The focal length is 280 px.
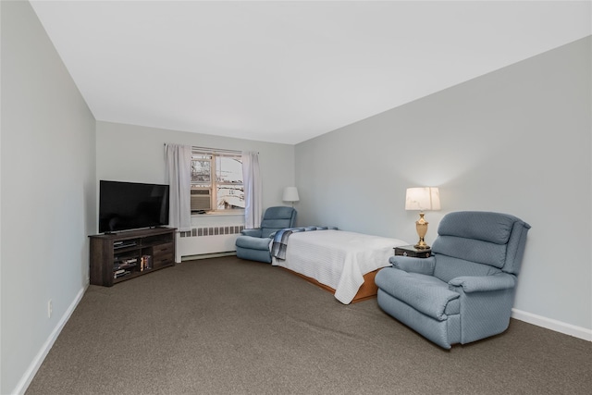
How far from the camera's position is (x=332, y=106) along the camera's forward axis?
12.8 feet

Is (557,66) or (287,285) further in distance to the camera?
(287,285)

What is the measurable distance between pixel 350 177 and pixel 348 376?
3451 millimetres

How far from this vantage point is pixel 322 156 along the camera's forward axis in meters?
5.54

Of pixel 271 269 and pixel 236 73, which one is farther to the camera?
pixel 271 269

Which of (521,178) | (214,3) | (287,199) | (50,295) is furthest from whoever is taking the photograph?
(287,199)

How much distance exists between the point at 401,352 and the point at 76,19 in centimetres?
344

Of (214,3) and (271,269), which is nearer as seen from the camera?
(214,3)

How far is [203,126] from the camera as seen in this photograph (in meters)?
4.83

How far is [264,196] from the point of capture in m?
6.01

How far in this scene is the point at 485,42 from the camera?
2328mm

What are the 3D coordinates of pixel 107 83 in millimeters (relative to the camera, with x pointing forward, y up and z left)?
(3109, 1285, 2126)

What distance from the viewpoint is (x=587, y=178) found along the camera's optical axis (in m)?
2.26

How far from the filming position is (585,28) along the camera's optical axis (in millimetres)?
2148

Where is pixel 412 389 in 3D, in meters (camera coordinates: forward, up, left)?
(1.66, -1.16, -0.70)

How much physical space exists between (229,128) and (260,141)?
1119 millimetres

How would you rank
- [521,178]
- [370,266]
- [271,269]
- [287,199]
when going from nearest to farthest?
[521,178]
[370,266]
[271,269]
[287,199]

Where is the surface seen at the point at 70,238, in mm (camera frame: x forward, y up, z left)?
(2820, -417, 2307)

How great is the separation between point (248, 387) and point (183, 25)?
2554 millimetres

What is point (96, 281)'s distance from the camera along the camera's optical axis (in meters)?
3.69

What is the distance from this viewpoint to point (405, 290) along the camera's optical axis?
7.80 ft

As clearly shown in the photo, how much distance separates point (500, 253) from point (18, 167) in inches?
140

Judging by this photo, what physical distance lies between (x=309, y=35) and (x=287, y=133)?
3.19 meters
